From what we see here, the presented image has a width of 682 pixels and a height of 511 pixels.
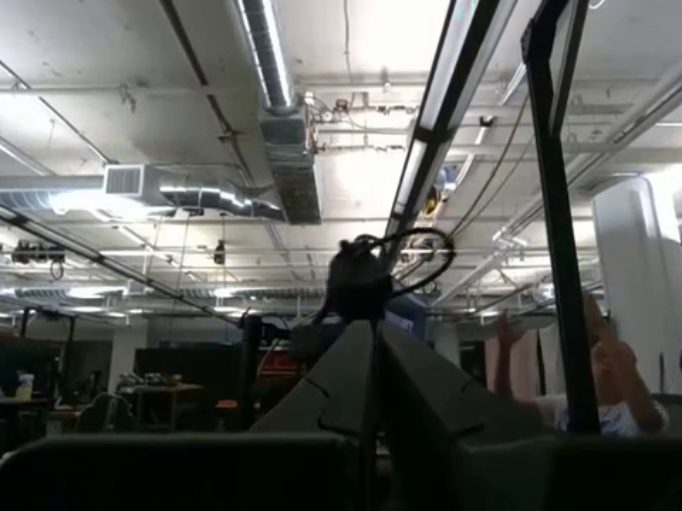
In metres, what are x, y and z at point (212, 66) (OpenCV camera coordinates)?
(-0.792, -1.165, 2.814)

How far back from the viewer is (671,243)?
11.854 feet

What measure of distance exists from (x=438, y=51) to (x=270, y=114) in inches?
49.78

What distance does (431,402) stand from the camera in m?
0.07

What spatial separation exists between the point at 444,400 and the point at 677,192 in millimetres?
5175

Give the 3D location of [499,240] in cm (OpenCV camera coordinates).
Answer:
(168.7, -15.8, 494.2)

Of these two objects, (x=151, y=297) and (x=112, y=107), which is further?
(x=151, y=297)

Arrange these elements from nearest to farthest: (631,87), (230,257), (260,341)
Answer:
1. (260,341)
2. (631,87)
3. (230,257)

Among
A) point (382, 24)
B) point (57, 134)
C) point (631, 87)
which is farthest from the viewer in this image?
point (57, 134)

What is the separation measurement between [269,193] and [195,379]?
2574 millimetres

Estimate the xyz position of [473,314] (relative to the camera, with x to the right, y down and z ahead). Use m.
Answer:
(1.575, 0.702, 5.493)

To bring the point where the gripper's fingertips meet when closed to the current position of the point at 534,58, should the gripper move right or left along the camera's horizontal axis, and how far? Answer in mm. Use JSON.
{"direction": "right", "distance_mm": 378}

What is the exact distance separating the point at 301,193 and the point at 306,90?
3.150 ft

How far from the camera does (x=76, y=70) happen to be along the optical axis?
2.81m

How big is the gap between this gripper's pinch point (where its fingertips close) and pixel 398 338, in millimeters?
16

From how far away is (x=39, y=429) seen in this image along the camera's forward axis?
11.975 ft

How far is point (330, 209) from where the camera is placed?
14.557 ft

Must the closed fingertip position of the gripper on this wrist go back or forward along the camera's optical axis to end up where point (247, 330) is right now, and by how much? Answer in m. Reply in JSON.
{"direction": "forward", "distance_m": 1.216}

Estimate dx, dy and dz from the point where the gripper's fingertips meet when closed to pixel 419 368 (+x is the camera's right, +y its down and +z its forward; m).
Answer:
(0.006, -0.001, -0.030)

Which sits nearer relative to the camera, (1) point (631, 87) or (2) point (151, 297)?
(1) point (631, 87)

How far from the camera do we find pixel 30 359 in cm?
371.7

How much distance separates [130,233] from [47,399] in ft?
6.08

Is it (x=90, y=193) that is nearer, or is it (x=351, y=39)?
(x=351, y=39)

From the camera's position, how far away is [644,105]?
2955 mm

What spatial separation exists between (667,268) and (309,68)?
3.02 m

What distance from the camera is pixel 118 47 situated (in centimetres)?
265.0

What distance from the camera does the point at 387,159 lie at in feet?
11.84
